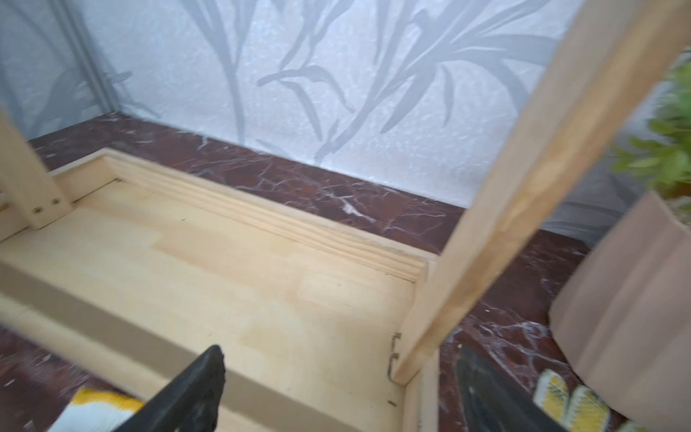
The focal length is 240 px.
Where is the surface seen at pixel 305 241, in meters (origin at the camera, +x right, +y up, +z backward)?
(-0.049, -0.034, -0.369)

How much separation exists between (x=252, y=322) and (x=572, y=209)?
0.590 meters

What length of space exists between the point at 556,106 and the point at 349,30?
416mm

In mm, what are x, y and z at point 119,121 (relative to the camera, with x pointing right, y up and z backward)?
(-534, 218, -593)

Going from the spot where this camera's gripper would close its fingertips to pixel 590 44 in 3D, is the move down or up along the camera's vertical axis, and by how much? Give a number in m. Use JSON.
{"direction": "up", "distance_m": 0.108}

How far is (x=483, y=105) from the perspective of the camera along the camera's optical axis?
419 mm

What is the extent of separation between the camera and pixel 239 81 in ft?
1.722

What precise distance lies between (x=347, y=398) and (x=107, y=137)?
685mm

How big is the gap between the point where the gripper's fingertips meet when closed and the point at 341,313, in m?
0.214

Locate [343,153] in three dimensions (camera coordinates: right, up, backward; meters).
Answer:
(0.012, 0.134, -0.546)

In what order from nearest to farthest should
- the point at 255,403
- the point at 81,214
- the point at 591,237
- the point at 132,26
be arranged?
1. the point at 255,403
2. the point at 81,214
3. the point at 591,237
4. the point at 132,26

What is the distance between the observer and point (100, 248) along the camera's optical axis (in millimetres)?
329

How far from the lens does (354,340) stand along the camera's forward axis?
27.9cm

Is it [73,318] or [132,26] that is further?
[132,26]

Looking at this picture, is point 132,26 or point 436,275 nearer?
point 436,275

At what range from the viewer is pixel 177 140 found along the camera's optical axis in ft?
1.831

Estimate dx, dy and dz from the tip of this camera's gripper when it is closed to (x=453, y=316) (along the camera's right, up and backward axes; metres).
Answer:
(0.077, -0.011, -0.067)

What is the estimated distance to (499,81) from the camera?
393 millimetres

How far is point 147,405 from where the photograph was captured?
0.226 ft

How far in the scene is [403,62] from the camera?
0.419m

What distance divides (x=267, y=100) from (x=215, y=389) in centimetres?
54.0

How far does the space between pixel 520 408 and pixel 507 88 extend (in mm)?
471

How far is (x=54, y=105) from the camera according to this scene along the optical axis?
22.18 inches

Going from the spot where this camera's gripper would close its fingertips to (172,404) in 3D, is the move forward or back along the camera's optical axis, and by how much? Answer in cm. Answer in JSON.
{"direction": "back", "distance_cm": 2.7}

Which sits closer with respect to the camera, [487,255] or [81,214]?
[487,255]

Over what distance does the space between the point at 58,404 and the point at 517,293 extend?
538 mm

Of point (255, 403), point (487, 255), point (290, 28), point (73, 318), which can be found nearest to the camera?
point (487, 255)
